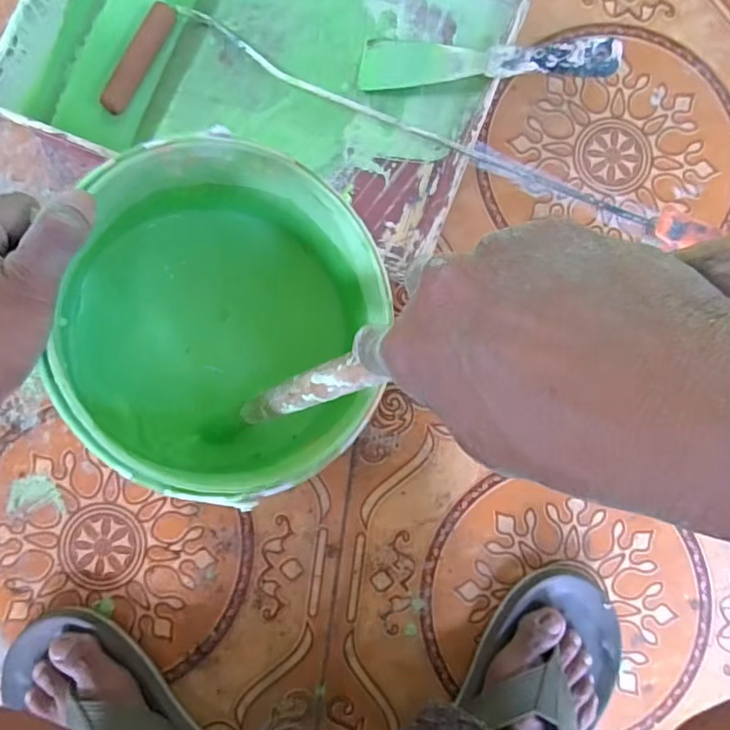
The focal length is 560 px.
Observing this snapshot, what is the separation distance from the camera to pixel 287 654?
47.3 centimetres

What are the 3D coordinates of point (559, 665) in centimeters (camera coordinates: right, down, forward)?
(15.4, 23.8, 44.1)

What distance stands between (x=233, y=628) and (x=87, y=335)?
275 mm

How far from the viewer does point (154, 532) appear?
477 mm

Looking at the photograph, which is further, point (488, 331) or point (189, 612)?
point (189, 612)

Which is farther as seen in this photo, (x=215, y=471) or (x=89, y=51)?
(x=89, y=51)

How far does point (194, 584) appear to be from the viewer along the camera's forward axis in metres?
0.474

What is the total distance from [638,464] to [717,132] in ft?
1.743

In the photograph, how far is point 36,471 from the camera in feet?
1.559

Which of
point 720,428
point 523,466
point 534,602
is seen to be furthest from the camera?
point 534,602

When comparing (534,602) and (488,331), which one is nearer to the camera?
(488,331)

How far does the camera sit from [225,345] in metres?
0.379

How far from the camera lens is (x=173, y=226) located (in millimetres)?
368

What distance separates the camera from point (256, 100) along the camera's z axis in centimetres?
47.9

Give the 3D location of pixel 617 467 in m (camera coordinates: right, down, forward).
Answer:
(0.060, 0.024, 0.133)

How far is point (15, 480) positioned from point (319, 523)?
26.2cm

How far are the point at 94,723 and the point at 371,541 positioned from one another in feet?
0.811

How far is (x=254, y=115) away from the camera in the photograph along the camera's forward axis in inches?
18.79

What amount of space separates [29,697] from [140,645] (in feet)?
0.281

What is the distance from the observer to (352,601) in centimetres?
47.9

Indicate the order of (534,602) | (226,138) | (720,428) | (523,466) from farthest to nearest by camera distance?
(534,602)
(226,138)
(523,466)
(720,428)

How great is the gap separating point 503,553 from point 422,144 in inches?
14.08

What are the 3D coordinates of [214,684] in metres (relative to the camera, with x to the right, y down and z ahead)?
(-0.128, 0.271, 0.470)
